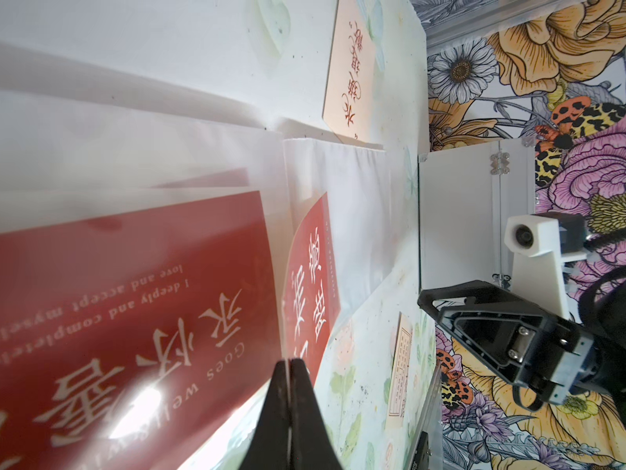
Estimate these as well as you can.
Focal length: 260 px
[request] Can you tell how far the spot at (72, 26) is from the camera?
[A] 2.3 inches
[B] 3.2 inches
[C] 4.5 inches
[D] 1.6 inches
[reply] [B]
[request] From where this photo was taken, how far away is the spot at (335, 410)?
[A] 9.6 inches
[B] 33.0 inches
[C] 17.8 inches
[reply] [A]
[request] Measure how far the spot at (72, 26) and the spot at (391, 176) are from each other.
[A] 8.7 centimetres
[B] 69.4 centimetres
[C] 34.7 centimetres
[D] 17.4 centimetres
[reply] [C]
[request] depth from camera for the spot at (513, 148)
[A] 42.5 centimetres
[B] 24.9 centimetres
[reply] [A]
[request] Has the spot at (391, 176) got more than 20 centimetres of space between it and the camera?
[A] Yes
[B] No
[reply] [A]
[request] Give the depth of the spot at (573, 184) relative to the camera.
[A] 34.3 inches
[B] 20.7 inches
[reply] [B]
